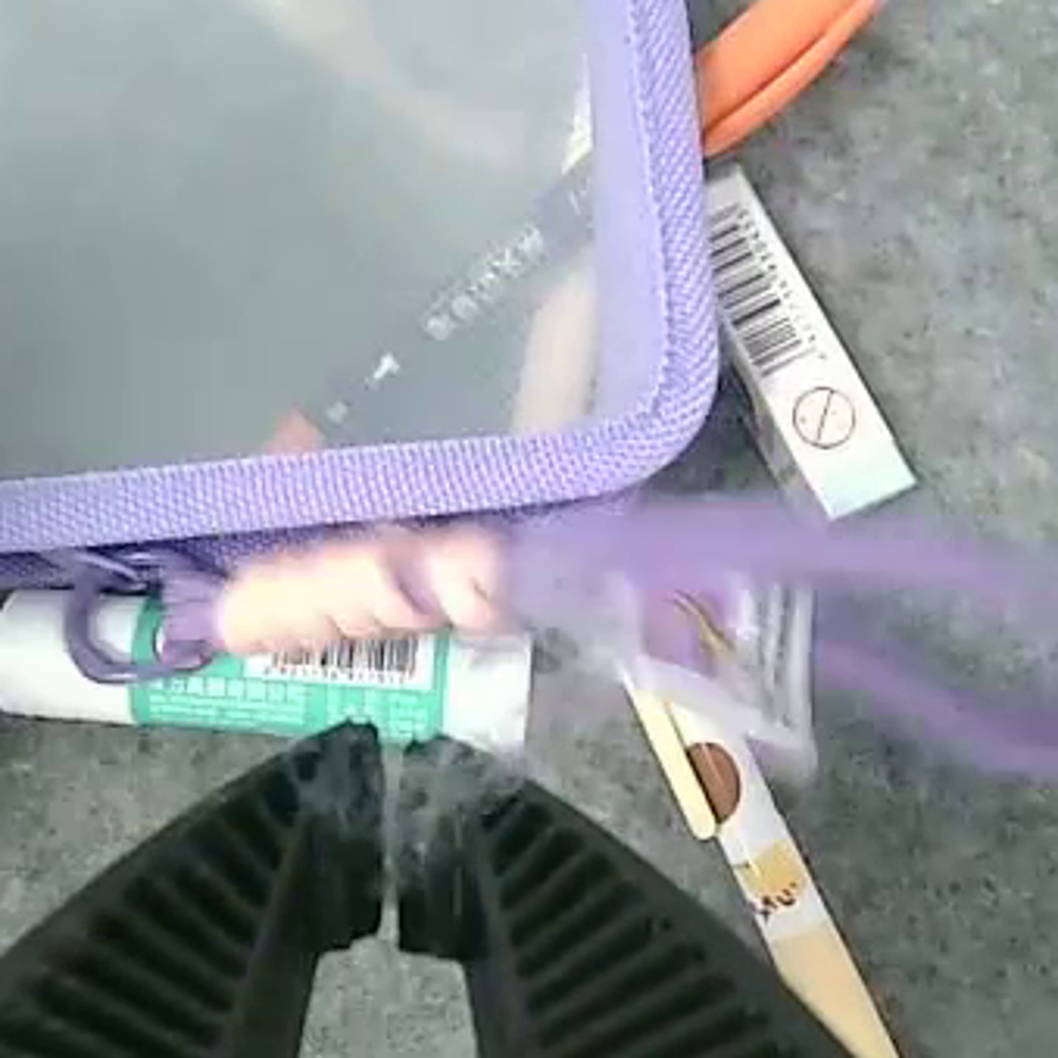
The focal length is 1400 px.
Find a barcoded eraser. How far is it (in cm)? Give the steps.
Position in the image: (819, 422)
Edge pixels: (738, 369), (827, 325)
Span in the image = sqrt((827 - 738)^2 + (369 - 325)^2) = 99 px
Actual span: about 1.6 cm
Distance = focal length * actual span / span in the image = 1400 * 1.6 / 99 = 22.6 cm
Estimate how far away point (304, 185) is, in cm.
25.1
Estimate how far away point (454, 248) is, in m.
0.25
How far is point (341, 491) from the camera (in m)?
0.20
